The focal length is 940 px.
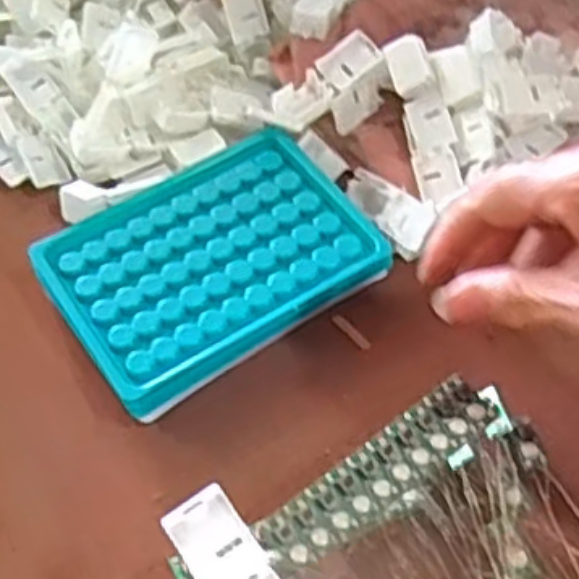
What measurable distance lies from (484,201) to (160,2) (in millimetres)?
251

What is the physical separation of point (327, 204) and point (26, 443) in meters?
0.17

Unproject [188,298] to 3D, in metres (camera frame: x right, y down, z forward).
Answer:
(-0.043, 0.004, 0.397)

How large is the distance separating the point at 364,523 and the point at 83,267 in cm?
17.2

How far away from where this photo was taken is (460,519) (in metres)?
0.33

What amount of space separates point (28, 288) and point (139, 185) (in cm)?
7.1

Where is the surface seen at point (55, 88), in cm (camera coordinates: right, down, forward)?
(-11.7, -10.1, 46.8)

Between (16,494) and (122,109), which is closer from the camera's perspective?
(16,494)

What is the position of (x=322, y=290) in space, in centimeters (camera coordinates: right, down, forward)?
(1.4, 0.0, 39.8)

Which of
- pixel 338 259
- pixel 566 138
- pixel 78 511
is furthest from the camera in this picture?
pixel 566 138

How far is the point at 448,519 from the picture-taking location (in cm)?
32.5

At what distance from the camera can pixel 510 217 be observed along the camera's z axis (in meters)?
0.30

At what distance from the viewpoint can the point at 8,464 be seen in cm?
37.8

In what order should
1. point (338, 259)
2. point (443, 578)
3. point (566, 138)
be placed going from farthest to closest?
point (566, 138) > point (338, 259) > point (443, 578)

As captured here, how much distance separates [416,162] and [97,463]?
0.20m

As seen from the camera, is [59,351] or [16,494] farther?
[59,351]

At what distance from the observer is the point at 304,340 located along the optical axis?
0.40 metres

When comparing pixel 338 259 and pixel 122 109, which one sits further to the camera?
pixel 122 109

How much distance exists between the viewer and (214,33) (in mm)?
477

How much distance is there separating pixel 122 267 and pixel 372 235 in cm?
11.0

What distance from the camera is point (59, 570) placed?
0.35 m

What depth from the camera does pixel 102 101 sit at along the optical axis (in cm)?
45.2

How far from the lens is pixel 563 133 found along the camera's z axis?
0.45 m
